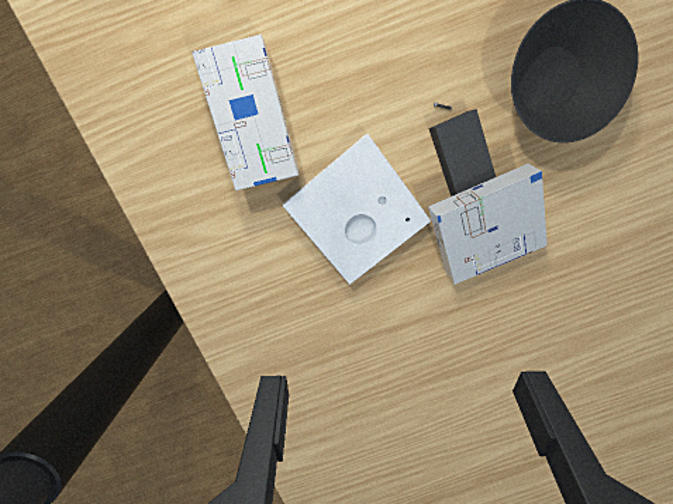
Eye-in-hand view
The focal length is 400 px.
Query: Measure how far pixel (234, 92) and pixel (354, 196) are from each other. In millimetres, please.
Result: 148 mm
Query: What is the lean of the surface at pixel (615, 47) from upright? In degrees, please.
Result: 32 degrees
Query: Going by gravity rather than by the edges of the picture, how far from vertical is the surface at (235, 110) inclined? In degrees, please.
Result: 90 degrees
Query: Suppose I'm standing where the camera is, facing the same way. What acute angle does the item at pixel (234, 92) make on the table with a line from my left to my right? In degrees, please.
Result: 77 degrees
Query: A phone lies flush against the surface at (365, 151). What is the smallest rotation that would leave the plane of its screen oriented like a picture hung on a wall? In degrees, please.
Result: 89 degrees
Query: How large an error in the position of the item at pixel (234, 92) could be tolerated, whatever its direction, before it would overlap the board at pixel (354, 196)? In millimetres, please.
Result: 14 mm
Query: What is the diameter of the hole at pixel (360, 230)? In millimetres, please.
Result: 35 mm
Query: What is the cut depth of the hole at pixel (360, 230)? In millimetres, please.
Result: 9 mm
